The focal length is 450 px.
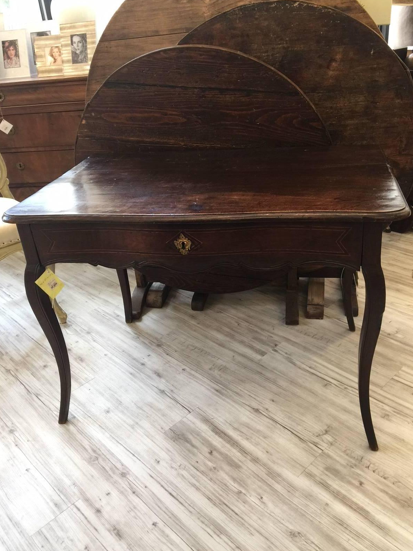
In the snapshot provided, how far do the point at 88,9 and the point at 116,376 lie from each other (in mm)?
1718

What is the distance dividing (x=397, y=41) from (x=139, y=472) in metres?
2.93

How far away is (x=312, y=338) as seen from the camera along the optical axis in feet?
5.78

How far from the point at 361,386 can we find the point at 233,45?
1.16 m

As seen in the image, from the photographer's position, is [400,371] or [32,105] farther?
[32,105]

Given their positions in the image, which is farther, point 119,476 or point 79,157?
point 79,157

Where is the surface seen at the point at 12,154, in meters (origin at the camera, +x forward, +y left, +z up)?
(2.38, 1.02, 0.64)

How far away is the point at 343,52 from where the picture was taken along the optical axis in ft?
4.73

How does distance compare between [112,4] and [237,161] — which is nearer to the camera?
[237,161]

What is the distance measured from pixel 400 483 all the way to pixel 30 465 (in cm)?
105

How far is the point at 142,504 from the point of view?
121 cm

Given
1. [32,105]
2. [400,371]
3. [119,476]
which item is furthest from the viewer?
[32,105]

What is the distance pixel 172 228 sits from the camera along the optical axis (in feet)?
3.60

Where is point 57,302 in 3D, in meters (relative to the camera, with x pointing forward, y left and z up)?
(2.06, 0.68, -0.12)

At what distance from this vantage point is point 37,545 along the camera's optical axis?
1137mm

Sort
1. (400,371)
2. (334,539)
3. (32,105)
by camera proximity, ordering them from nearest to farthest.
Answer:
(334,539) < (400,371) < (32,105)

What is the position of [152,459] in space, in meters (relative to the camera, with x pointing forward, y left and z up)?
(1.34, 0.16, -0.54)

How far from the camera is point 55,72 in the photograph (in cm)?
224

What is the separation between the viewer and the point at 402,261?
87.2 inches

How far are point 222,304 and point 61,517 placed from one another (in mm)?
1088

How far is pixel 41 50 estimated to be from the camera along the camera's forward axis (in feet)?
7.32

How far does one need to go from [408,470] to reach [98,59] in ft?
5.81

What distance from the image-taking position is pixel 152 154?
1.55m
